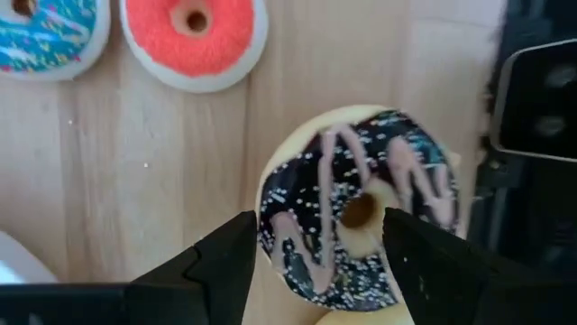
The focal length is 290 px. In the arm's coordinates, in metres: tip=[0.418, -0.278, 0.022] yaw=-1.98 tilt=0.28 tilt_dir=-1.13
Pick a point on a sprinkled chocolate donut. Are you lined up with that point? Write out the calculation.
Sprinkled chocolate donut: pixel (361, 212)
Spot straight below the gripper: (317, 216)
Error right in the picture: about 0.011 m
Error up in the picture: about 0.005 m
Picture right, in the arm's axes = (cos(yaw), sin(yaw)) = (cos(-1.98), sin(-1.98)) = (-0.398, -0.917)
Picture up, in the arm's axes = (-sin(yaw), cos(yaw)) = (0.917, -0.398)
Move = error right * picture right + error up * picture up = 0.011 * (-0.398, -0.917) + 0.005 * (0.917, -0.398) = (0.000, -0.012) m
Target = tip + move = (0.418, -0.278) + (0.000, -0.012) = (0.418, -0.290) m
Distance to move = sqrt(0.000^2 + (-0.012)^2) = 0.012 m
Lined up (within 0.02 m)? 0.012 < 0.02, so yes
